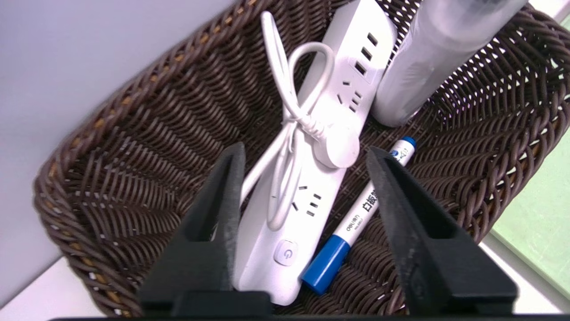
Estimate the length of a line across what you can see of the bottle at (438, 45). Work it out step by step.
Actual size ≈ 3.8 cm
Edge pixels: (413, 19), (458, 66)
Size in the image = √((458 − 413)² + (66 − 19)²) = 65 px
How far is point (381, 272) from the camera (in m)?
0.17
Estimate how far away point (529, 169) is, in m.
0.15
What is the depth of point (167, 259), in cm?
7.8
